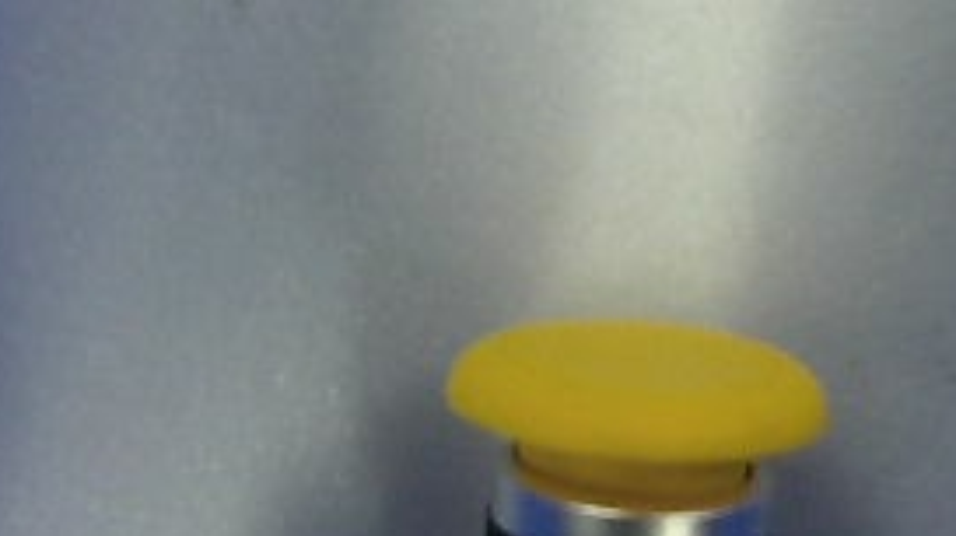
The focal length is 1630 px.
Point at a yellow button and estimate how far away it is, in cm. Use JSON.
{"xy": [618, 411], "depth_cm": 16.9}
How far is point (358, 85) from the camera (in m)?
0.20
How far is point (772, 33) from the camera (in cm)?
19.6
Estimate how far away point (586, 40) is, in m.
0.20
